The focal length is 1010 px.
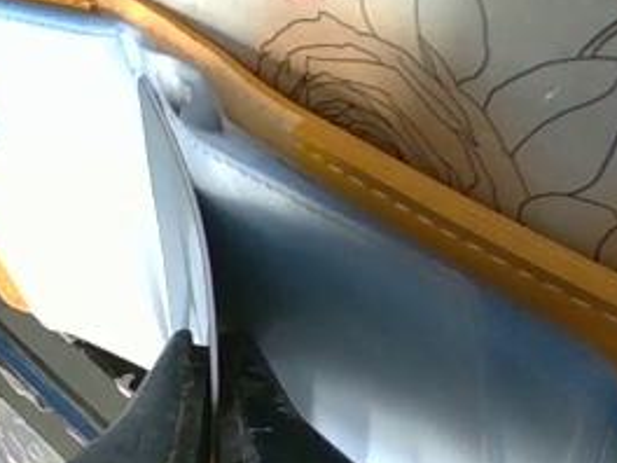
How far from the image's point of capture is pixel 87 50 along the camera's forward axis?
144mm

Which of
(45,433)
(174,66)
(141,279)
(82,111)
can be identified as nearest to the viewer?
(174,66)

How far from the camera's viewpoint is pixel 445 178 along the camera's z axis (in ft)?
0.370

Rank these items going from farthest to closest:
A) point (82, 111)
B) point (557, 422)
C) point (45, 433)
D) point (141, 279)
point (45, 433) > point (141, 279) > point (82, 111) > point (557, 422)

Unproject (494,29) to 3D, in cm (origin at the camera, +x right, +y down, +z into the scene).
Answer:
(1.7, -1.8, 9.4)

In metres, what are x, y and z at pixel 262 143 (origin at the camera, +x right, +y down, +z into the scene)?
(-0.006, -0.011, 0.128)

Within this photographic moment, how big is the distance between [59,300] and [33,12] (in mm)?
79

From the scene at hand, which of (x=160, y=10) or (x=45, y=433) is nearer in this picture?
(x=160, y=10)

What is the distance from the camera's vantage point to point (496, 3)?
91 millimetres

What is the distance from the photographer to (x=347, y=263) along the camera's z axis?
0.124 metres

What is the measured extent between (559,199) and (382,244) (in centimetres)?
2.4

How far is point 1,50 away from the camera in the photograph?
15.4cm

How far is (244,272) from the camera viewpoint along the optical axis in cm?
13.9

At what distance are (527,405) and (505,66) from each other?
0.040 meters

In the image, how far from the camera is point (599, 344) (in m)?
0.106

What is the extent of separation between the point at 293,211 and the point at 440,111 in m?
0.027

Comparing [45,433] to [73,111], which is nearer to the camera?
[73,111]

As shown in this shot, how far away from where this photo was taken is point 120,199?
0.548 ft

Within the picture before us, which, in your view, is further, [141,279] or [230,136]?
[141,279]

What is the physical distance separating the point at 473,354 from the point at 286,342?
0.110 ft

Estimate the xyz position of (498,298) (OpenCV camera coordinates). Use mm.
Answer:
(20, 7, 112)

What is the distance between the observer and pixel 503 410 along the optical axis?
0.389 ft

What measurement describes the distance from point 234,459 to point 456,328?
0.034m
